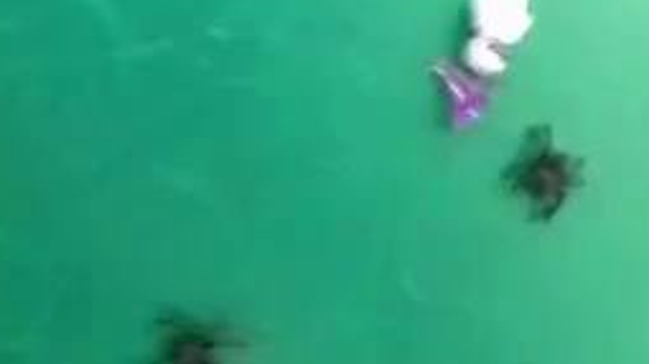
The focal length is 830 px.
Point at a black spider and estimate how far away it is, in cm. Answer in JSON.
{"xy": [545, 171], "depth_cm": 30.1}
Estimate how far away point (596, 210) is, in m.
0.309
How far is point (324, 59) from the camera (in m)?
0.274
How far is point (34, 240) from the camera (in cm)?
24.5
